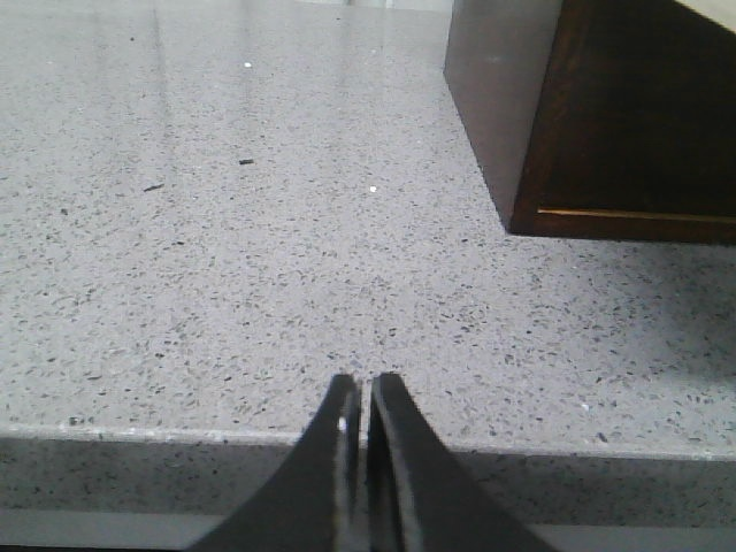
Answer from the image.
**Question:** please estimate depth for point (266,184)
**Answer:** 11.7 inches or so.

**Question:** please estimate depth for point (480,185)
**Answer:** 12.3 inches or so.

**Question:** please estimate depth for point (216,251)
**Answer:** 9.6 inches or so.

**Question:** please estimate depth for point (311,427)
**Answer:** 3.5 inches or so.

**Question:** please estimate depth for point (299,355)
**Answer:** 7.7 inches or so.

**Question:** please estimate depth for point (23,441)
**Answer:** 6.5 inches or so.

